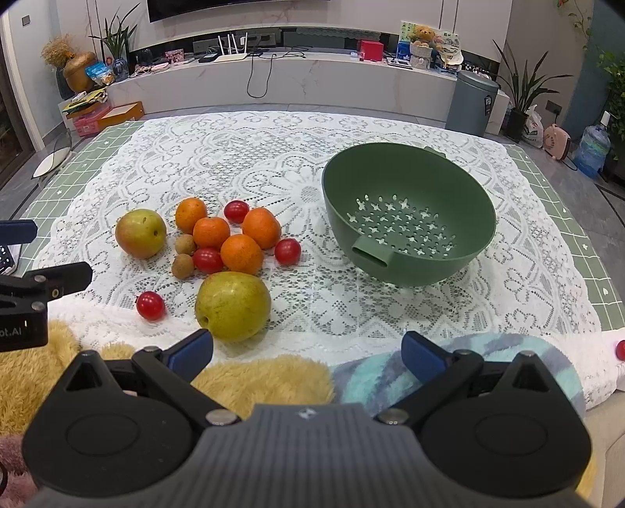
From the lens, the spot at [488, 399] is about 2.2 in away.
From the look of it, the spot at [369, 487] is 1.4 in from the camera.
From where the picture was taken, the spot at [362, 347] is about 10.5 in away.
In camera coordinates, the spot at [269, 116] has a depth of 23.4 in.
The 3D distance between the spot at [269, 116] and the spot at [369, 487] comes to 26.5 in.
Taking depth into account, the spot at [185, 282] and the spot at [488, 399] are 12.4 in apart.
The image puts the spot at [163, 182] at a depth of 17.3 in.
